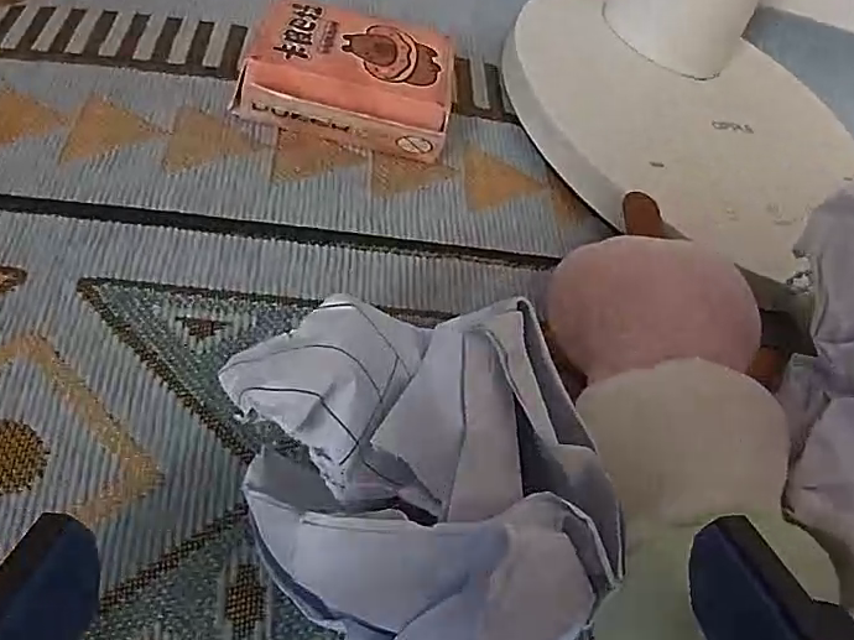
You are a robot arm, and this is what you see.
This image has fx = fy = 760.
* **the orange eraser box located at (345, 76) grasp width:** 56 mm.
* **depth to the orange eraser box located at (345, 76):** 191 mm.
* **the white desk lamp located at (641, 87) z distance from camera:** 236 mm.
